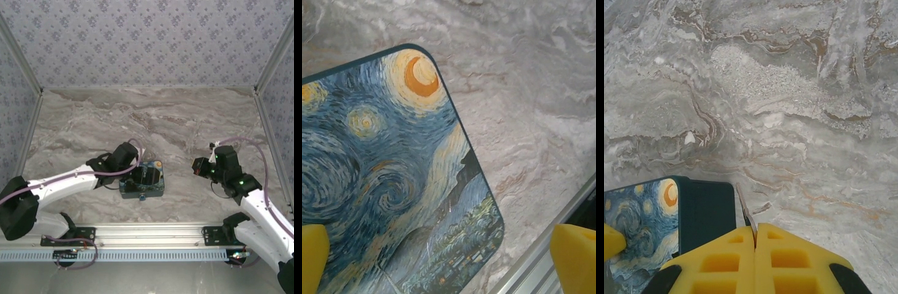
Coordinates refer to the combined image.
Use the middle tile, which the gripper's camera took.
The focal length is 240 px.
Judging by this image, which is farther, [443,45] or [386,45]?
[443,45]

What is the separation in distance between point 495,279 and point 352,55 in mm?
248

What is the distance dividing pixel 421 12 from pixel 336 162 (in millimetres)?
173

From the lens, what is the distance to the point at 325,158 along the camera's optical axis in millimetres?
91

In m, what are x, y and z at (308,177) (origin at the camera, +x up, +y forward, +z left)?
(-0.011, 0.088, 0.053)

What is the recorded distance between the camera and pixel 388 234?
0.106 m

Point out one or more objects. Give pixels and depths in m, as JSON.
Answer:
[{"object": "box lid", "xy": [358, 177], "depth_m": 0.098}]

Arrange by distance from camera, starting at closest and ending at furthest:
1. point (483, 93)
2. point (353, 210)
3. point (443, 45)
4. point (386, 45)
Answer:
1. point (353, 210)
2. point (386, 45)
3. point (443, 45)
4. point (483, 93)

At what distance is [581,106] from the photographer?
1.226ft

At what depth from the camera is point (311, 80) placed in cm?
9.0

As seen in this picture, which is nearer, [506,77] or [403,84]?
[403,84]

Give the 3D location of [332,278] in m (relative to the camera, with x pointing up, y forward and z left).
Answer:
(-0.053, 0.093, 0.047)

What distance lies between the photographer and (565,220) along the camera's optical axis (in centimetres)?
32.7

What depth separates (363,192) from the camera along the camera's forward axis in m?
0.100

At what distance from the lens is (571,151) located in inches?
13.82

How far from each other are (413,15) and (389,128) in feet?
0.475

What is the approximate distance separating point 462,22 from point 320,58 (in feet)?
0.472

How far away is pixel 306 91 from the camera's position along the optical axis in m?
0.088
